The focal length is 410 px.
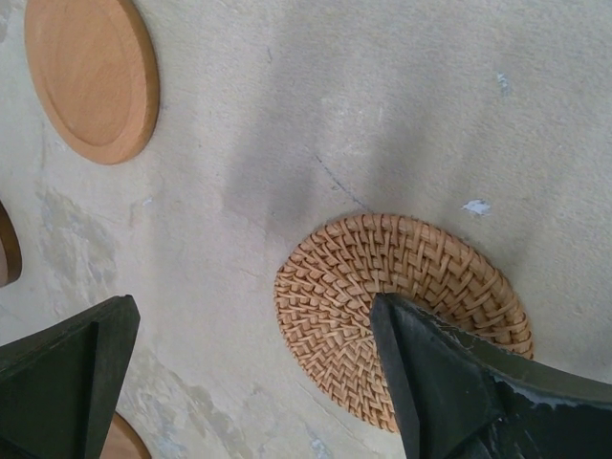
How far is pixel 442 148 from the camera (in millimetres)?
131

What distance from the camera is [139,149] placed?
0.633 feet

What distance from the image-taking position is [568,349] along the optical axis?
5.30 inches

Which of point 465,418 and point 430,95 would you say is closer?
point 465,418

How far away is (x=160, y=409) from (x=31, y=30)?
0.249 meters

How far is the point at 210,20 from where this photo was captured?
15.3 cm

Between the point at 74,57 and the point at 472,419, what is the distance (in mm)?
214

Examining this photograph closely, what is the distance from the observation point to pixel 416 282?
145 mm

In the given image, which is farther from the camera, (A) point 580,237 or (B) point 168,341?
(B) point 168,341

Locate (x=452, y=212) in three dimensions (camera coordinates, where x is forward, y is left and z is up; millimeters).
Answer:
(137, -47, 5)

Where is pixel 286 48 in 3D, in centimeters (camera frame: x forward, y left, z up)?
(14.3, 0.7, 6.3)

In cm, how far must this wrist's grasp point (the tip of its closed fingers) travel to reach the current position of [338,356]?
5.0

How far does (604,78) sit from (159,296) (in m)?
0.219

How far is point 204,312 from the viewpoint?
219mm

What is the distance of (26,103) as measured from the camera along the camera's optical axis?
0.231 meters

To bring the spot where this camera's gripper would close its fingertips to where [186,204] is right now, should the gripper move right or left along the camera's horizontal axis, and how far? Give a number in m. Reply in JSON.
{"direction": "left", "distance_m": 0.040}

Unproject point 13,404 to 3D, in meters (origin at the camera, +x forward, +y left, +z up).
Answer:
(0.075, 0.057, -0.034)

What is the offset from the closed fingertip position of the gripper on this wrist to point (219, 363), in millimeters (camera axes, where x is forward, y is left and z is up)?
(83, 31, -50)

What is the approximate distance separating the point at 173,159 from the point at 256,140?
0.163 feet

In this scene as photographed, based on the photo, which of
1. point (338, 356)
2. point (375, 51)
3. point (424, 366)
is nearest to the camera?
point (424, 366)

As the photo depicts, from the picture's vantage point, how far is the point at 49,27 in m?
0.189

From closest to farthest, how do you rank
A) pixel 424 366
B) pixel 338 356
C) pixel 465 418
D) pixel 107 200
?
pixel 465 418 < pixel 424 366 < pixel 338 356 < pixel 107 200

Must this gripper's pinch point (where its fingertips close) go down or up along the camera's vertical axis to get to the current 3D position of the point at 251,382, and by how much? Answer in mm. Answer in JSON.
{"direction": "down", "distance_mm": 57}

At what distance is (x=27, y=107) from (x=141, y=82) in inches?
4.42

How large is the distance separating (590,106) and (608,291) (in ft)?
0.175

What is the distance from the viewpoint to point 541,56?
0.111 meters
